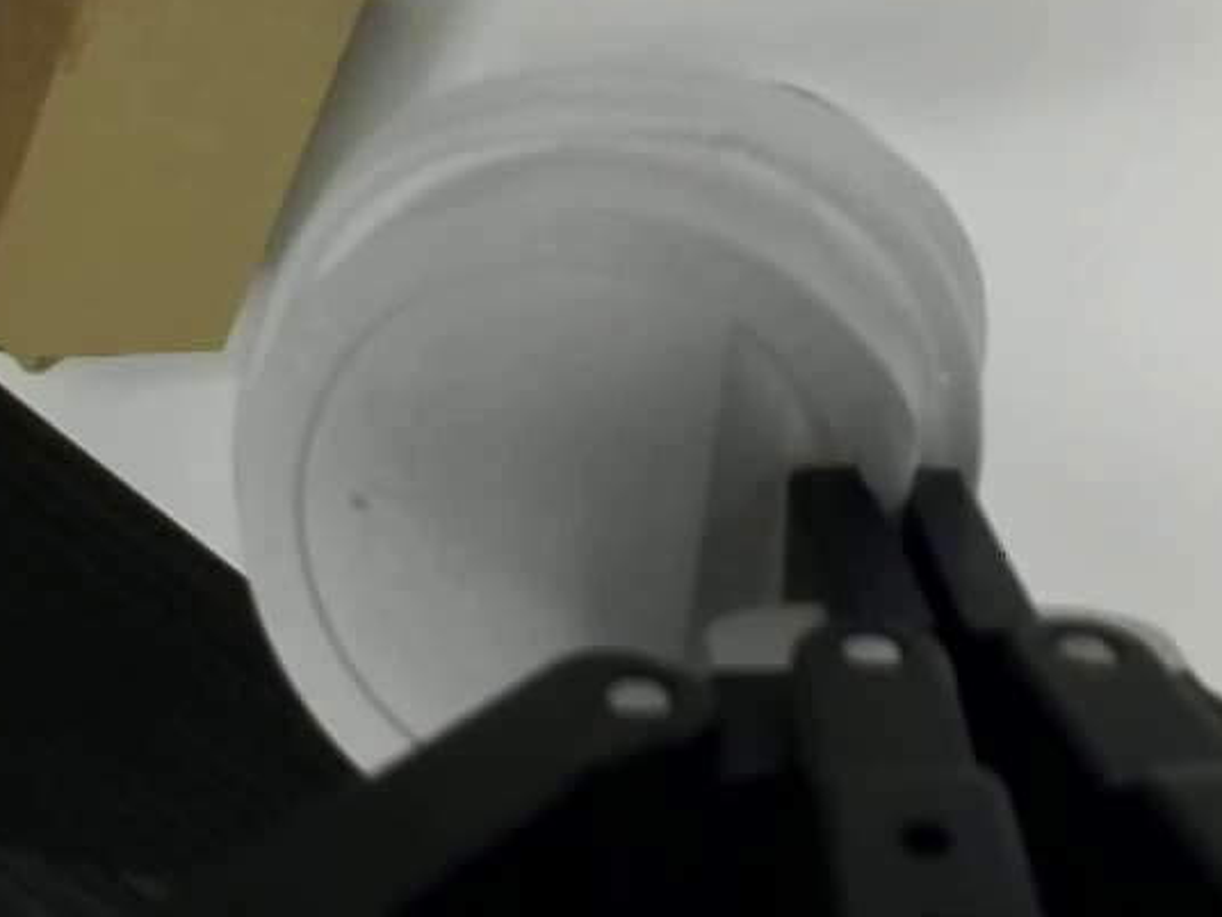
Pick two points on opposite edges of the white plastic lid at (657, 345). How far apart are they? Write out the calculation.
True span ≈ 8.1 cm
Edge pixels: (240, 493), (965, 237)
Span in the image = √((965 − 240)² + (493 − 237)²) = 769 px
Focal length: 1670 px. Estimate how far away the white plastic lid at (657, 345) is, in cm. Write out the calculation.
Depth = focal length × true span / span in the image = 1670 × 8.1 / 769 = 17.6 cm
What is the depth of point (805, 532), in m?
0.15
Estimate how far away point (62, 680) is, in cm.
137.4
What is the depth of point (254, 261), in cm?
28.3
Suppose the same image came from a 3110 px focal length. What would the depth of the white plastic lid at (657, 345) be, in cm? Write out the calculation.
Depth = focal length × true span / span in the image = 3110 × 8.1 / 769 = 32.8 cm
